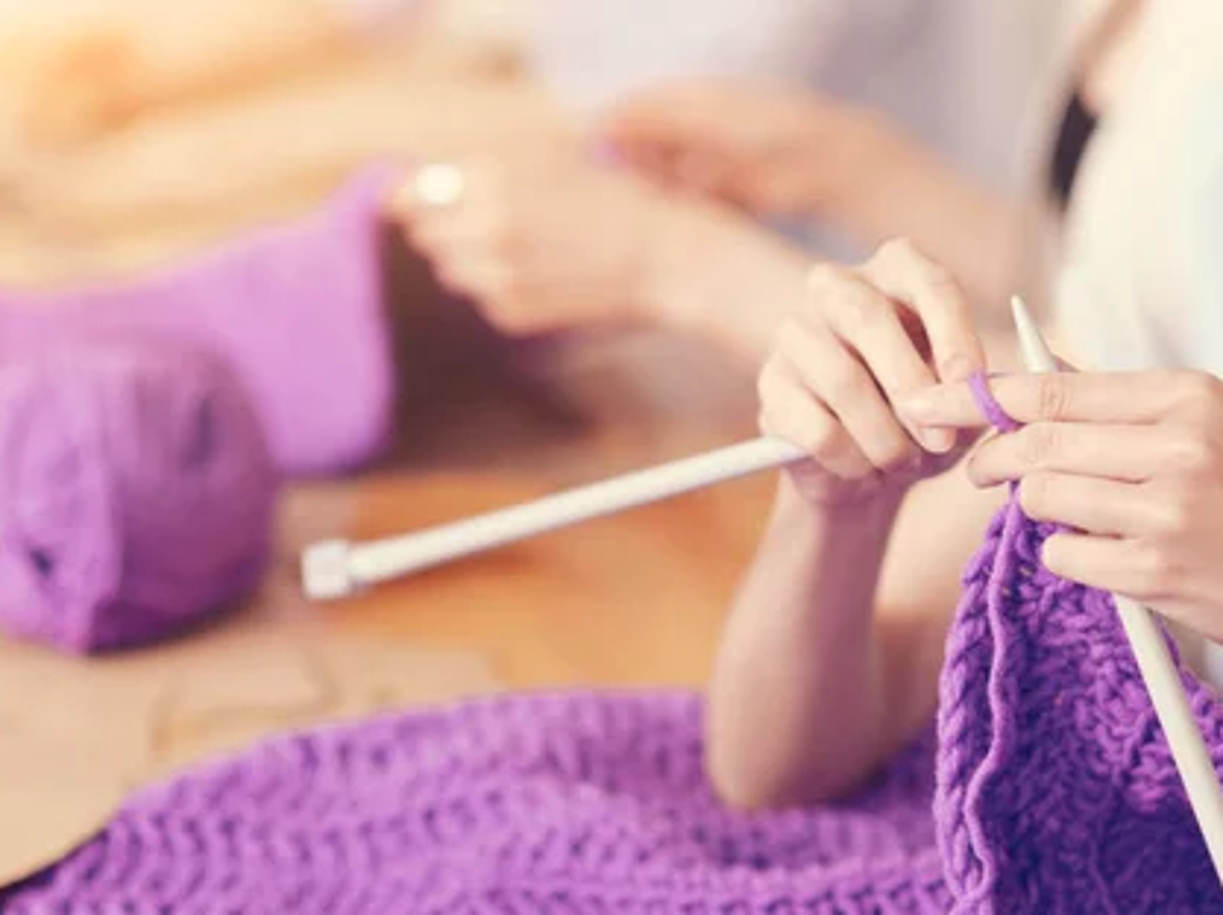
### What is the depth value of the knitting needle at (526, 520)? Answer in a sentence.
The camera sees the knitting needle at (526, 520) at a depth of 1.23m.

